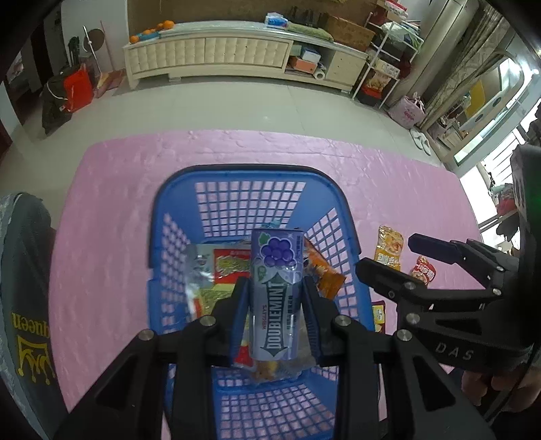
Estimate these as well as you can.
**Question:** The point at 336,269 is how far from the camera? I need it in millimetres. Leave out the unit.
**Answer:** 184

**Question:** From the camera's point of view, which is nearer: the point at 334,161 or the point at 220,94?
**Answer:** point at 334,161

**Question:** The point at 320,179 vs the point at 201,104, which is nearer the lens?
**Answer:** point at 320,179

**Question:** quick q: the point at 285,111 under 500 mm from the cam? (Y/N)
**Answer:** N

**Question:** Need depth of the point at 179,253 from the camera. I need it in millimetres. Leave out the unit.
**Answer:** 193

**Question:** How much distance lies between the point at 179,253 and the point at 285,111, point to point? I need it in millimetres. Leave out the unit.
**Answer:** 1125

